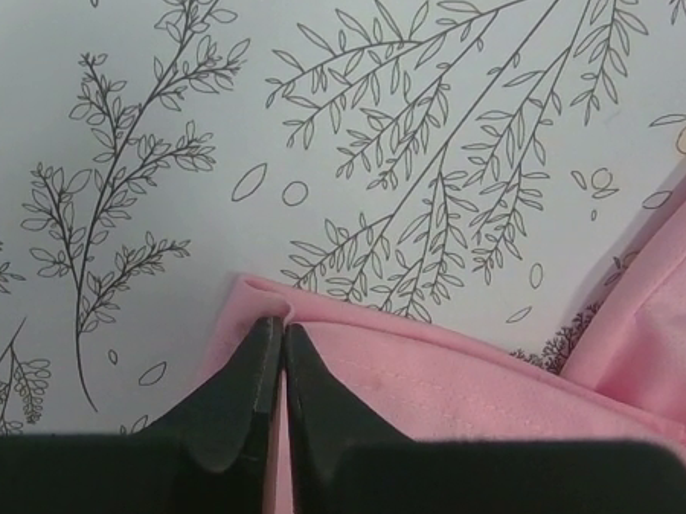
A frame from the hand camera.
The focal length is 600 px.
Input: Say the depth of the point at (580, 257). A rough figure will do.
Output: Around 172 millimetres
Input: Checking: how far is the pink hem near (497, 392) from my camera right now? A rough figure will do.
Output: Around 167 millimetres
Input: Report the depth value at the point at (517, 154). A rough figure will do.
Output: Around 155 millimetres
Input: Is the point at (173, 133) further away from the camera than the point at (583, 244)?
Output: No
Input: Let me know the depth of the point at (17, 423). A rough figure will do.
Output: Around 145 millimetres
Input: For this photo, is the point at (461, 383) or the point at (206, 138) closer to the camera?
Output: The point at (206, 138)
